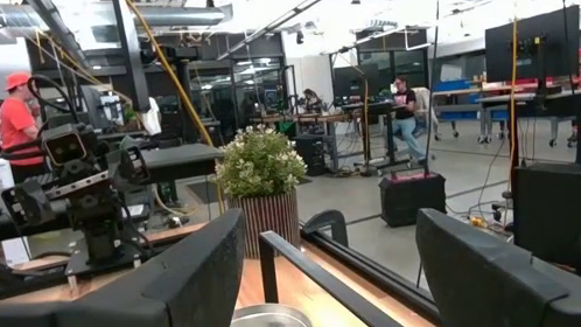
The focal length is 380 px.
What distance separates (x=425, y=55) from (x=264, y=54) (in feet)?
7.703

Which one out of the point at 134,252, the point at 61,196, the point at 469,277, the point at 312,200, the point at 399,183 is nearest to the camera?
the point at 469,277

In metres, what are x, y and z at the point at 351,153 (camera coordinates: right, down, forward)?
(0.890, -0.144, 5.454)

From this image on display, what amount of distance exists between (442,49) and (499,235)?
3.377 meters

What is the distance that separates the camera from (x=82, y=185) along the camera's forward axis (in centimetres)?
54.8

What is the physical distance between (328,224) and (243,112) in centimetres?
475.6

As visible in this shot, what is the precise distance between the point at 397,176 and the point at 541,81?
48.34 inches

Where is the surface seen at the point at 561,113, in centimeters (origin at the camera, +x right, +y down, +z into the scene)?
(181.7, -33.2, 245.5)

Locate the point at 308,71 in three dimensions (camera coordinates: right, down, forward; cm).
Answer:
(26.3, -131.5, 540.7)

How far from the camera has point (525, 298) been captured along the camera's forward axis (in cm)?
6.3

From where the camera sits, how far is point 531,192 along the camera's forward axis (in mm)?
2276

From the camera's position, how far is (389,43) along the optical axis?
17.848 feet

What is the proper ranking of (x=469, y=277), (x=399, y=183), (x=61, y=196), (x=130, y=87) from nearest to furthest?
(x=469, y=277) → (x=61, y=196) → (x=130, y=87) → (x=399, y=183)

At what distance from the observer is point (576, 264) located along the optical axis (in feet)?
6.906

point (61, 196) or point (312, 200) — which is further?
point (312, 200)

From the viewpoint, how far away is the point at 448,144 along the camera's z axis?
5.975 meters

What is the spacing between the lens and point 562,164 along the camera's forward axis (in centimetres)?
224.7

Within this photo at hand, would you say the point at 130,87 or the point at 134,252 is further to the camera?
the point at 130,87

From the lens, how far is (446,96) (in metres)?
5.507

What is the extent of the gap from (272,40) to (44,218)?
5198mm

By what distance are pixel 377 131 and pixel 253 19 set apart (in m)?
2.387

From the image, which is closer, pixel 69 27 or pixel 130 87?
pixel 130 87

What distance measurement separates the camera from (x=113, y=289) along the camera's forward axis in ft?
0.206
